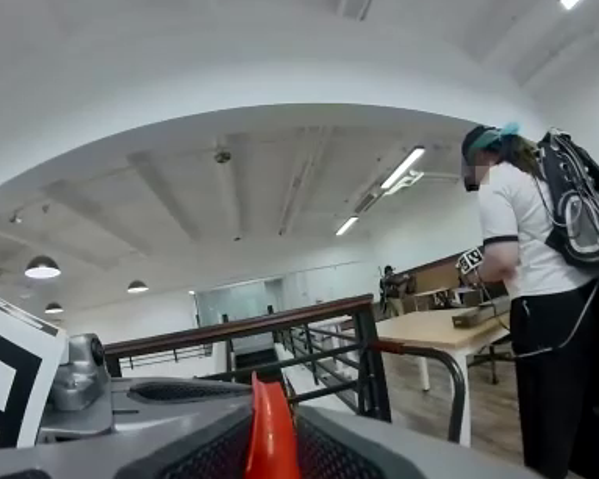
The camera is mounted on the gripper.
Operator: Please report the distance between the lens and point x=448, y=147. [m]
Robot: 3.805 m
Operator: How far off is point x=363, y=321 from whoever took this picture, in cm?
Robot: 112.7 cm
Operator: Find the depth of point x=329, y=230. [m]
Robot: 7.089 m
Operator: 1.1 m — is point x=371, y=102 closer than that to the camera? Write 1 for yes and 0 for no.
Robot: 0
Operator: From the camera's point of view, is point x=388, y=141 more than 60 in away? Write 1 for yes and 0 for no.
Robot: 1
